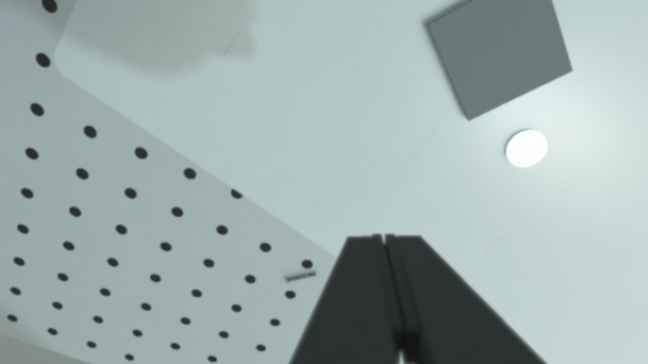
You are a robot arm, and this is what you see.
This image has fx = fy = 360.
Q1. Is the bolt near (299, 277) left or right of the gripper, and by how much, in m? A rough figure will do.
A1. left by 0.04 m

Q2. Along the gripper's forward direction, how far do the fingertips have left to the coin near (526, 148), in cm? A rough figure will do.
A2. ~14 cm

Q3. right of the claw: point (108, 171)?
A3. no

